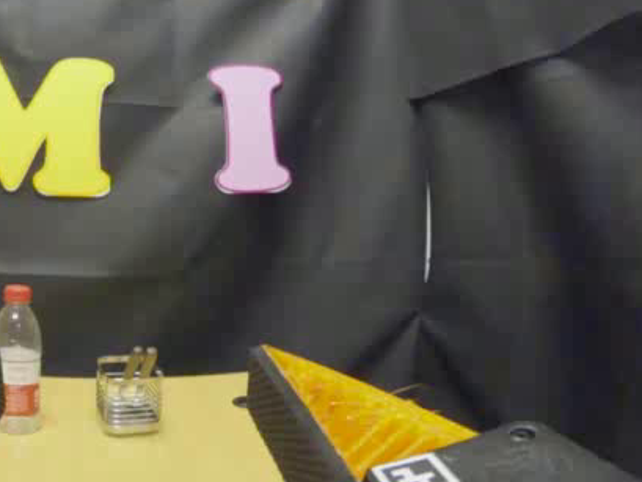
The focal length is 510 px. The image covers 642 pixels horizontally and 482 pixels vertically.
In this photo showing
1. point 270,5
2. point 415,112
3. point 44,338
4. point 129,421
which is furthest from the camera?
point 415,112

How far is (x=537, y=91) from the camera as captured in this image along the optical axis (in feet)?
2.90

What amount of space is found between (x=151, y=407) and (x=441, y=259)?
76.5 centimetres

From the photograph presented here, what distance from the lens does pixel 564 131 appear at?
2.764 feet

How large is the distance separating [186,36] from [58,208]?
50.4cm

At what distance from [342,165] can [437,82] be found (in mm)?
317

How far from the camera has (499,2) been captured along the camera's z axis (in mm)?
906

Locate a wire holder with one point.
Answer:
[129, 394]

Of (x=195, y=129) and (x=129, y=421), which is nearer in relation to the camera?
(x=129, y=421)

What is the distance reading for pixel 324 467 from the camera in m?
0.10

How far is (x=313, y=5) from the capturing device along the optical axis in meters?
1.09

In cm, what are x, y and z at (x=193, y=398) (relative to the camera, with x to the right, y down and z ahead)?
(-17.3, 28.5, 73.7)

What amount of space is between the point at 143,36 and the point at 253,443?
2.975 ft

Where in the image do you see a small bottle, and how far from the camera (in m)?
(19,380), 0.508 m

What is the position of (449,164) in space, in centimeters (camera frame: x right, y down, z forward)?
(30.1, -18.1, 112.7)

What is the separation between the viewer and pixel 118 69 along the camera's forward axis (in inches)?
35.75

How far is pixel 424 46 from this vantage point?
1134 mm

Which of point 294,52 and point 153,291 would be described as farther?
point 294,52

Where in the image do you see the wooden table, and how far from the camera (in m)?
(134, 481), 0.467 m

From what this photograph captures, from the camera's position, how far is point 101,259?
2.959ft
